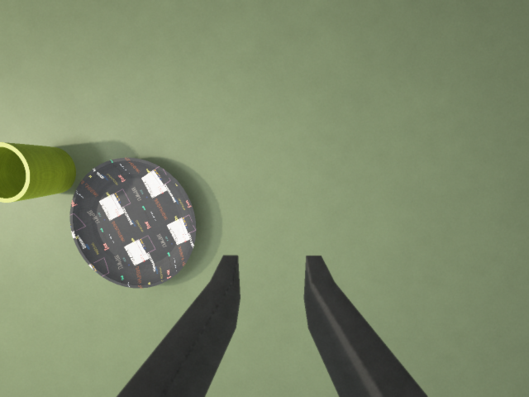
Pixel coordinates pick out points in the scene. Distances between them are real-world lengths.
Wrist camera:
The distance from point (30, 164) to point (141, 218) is 11 cm.
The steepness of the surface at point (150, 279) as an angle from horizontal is 37°.
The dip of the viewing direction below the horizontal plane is 80°.
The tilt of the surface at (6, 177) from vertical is 2°.
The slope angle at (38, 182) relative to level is 89°.
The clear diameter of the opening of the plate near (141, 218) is 14 cm.
